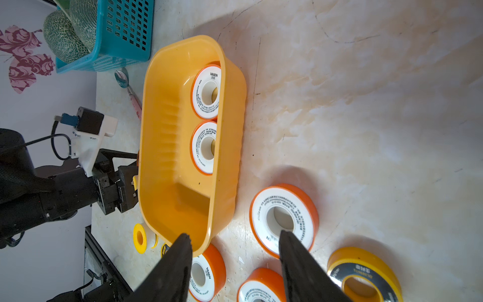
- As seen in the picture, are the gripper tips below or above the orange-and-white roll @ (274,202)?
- In the picture, the gripper tips are below the orange-and-white roll @ (274,202).
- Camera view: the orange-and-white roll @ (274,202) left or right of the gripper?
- The answer is right.
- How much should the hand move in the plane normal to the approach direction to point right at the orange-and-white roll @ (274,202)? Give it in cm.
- It's 4.0 cm right and 4.7 cm down.
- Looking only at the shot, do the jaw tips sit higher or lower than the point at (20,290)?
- In the shot, the jaw tips appear higher than the point at (20,290).
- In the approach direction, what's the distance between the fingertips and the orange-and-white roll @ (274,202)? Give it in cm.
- Something like 7.8 cm.
